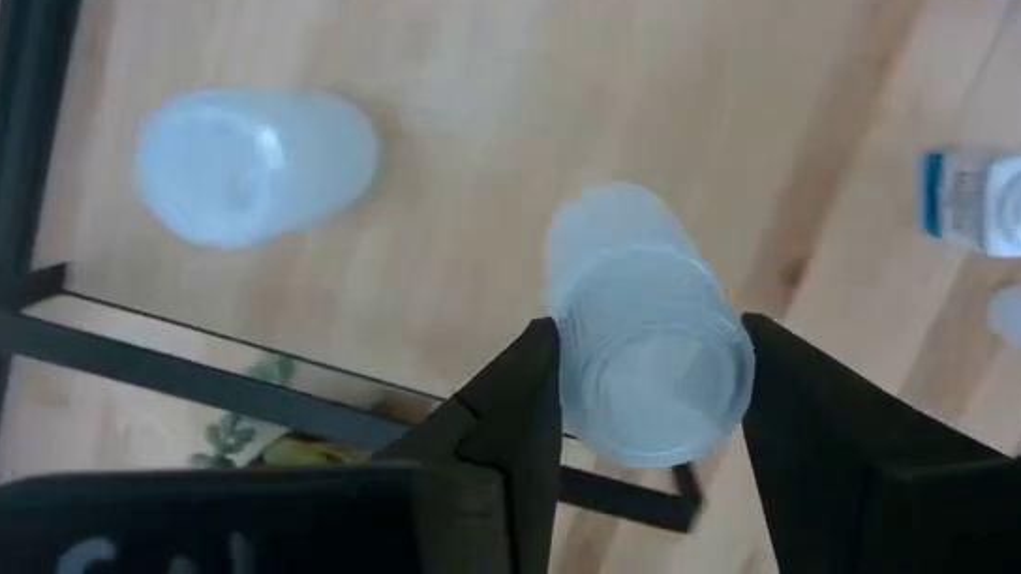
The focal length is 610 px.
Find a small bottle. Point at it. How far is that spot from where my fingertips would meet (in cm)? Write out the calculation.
Where the fingertips would meet: pixel (643, 349), depth ≈ 11.0 cm
Small bottle: pixel (1014, 207), depth ≈ 27.1 cm
Ahead = object depth - fingertip depth = 27.1 - 11.0 = 16.1 cm
Right of the fingertips ≈ 18.2 cm
Down from the fingertips ≈ -3.5 cm
Total distance = sqrt(ahead^2 + right^2 + down^2) = sqrt(16.1^2 + 18.2^2 + (-3.5)^2) = 24.5 cm
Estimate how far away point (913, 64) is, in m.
0.328
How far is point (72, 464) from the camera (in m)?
0.347
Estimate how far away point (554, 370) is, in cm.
8.7
